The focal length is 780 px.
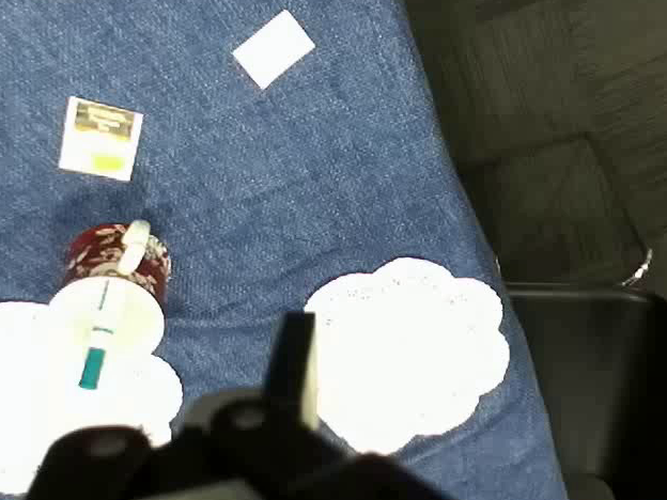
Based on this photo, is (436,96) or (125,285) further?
(436,96)

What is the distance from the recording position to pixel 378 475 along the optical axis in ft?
0.31

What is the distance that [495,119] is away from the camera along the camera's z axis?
1.55 m

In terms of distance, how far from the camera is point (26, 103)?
25.62 inches

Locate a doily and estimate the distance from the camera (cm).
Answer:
(416, 359), 84.6 cm

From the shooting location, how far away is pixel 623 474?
1.25 metres

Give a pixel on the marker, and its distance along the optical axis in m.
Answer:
[97, 338], 0.674 m

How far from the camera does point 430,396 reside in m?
0.88

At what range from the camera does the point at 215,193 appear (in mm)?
714

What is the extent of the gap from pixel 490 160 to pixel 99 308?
3.580ft

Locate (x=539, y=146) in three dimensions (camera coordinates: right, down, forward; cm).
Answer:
(42.3, -21.2, 158.6)

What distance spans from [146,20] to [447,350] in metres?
0.45

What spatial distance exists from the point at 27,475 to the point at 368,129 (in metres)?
0.52

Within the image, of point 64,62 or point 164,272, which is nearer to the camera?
point 64,62

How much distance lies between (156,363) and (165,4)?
1.158 feet

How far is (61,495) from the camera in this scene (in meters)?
0.10

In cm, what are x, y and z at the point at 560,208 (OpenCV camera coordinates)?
(49.0, -8.9, 166.5)

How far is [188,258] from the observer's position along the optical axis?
29.34 inches
